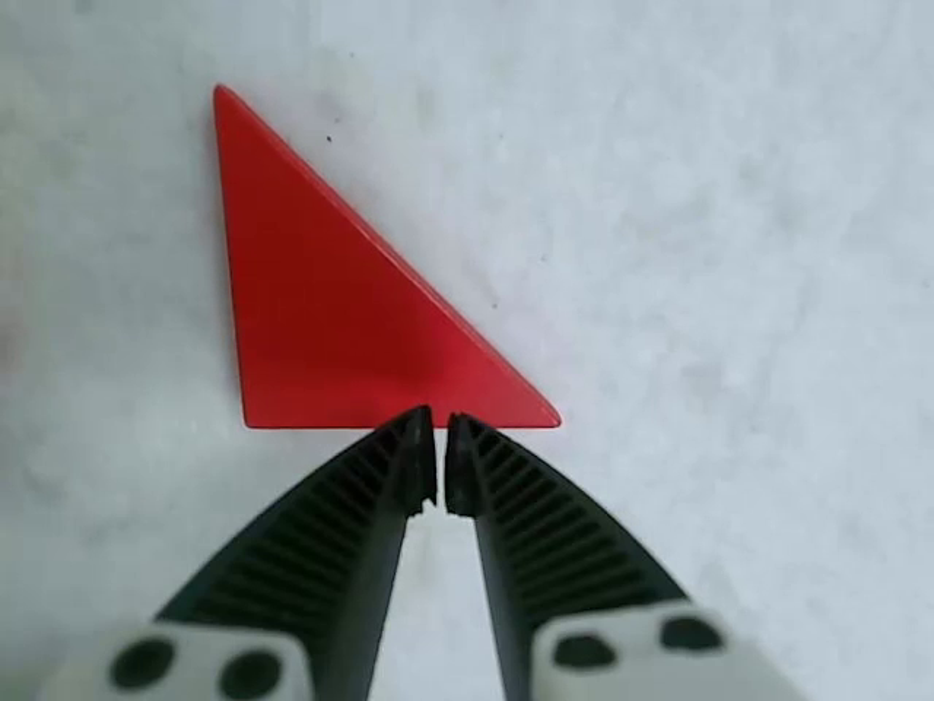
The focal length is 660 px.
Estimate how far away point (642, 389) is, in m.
0.145
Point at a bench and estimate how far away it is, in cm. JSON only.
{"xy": [702, 219], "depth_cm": 13.6}
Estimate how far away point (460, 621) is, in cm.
16.2
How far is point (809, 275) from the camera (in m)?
0.138
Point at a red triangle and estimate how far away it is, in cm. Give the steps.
Location: (323, 314)
Endpoints: (242, 404), (393, 250)
Apparent size = √((393 − 242)² + (404 − 250)²) = 216 px
Real size ≈ 4.8 cm
Depth = focal length × real size ÷ apparent size = 660 × 4.8 ÷ 216 = 14.7 cm
